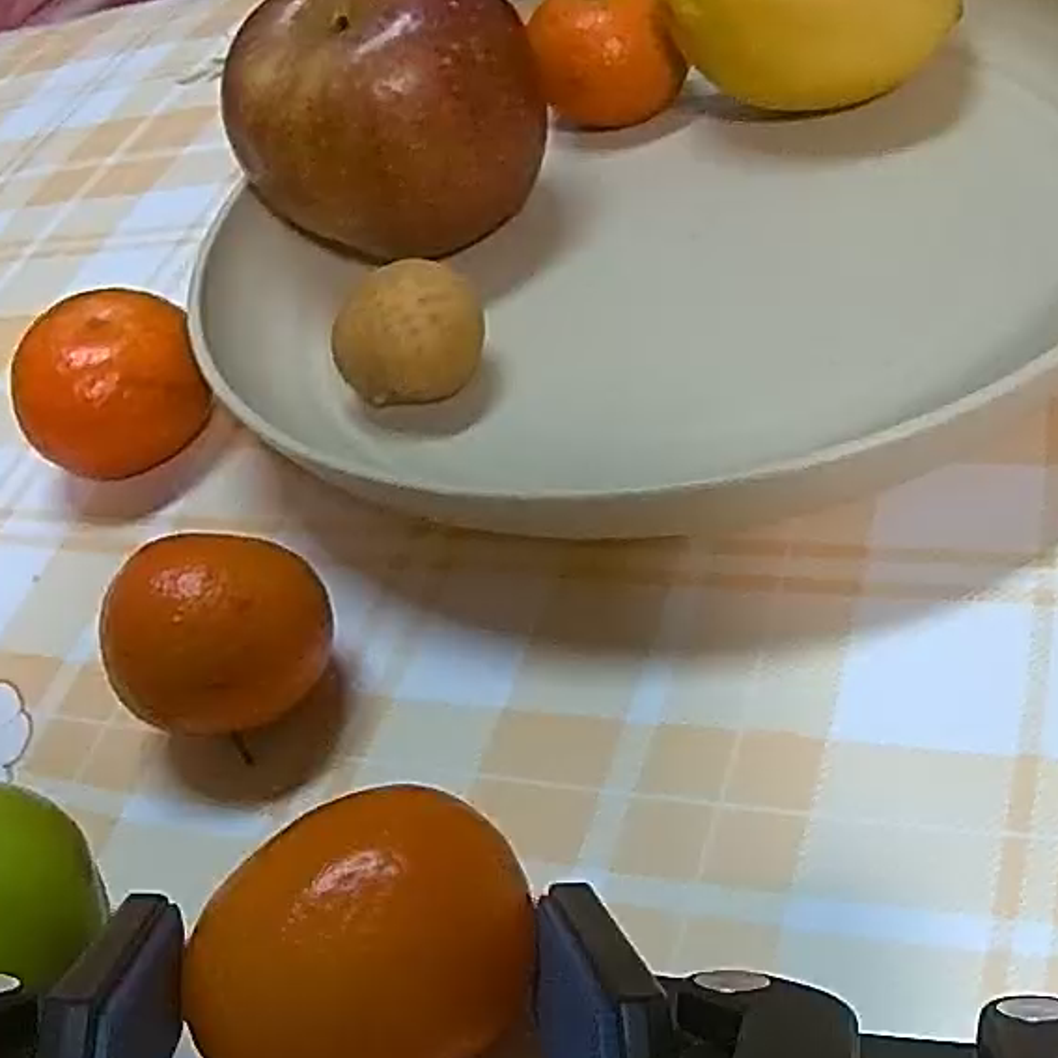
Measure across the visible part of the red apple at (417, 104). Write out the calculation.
Physical size: about 6.1 cm
Edge pixels: (236, 156), (534, 71)
Size in pixels = sqrt((534 - 236)^2 + (156 - 71)^2) = 310 px
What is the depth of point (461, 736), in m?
0.205
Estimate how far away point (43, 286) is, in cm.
35.7
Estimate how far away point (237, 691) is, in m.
0.203
